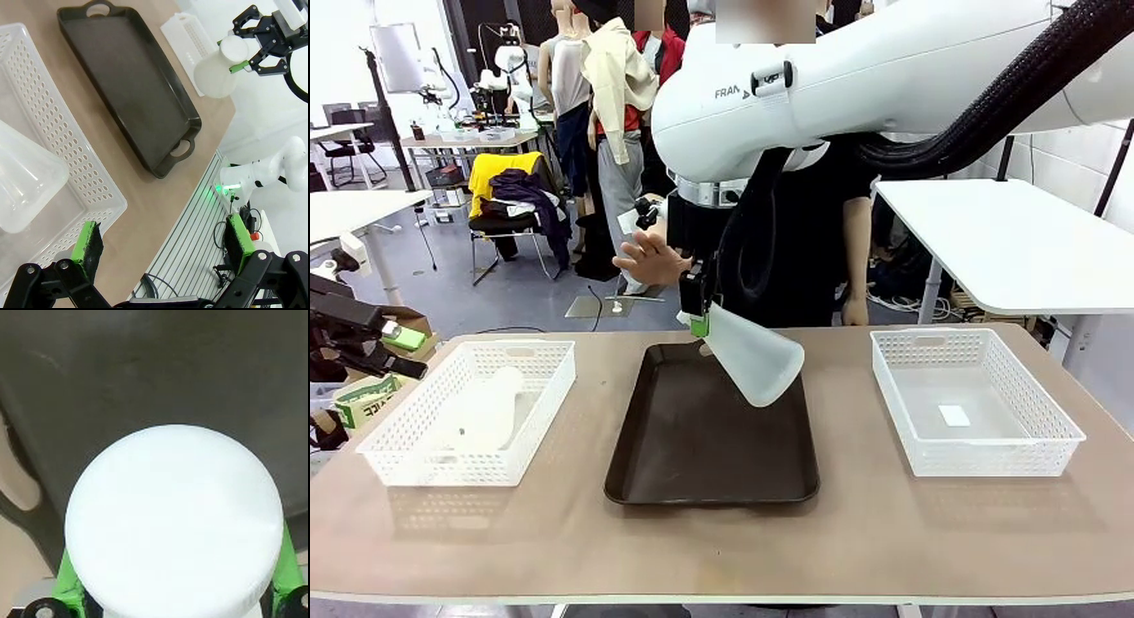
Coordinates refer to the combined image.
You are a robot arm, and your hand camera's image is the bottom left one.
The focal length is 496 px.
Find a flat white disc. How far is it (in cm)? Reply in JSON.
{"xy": [175, 524], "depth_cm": 10.9}
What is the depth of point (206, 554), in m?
0.10
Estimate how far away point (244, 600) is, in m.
0.10
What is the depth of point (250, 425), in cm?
34.8
